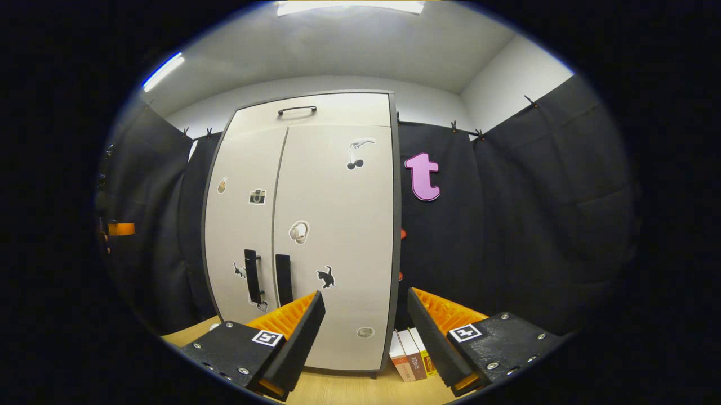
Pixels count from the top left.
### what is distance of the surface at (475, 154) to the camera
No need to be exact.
108 cm

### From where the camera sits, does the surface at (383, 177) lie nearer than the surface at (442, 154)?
yes

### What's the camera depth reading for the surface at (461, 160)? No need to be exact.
103 cm

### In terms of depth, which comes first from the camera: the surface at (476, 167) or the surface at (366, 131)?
the surface at (366, 131)

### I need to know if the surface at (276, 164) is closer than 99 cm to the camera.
yes

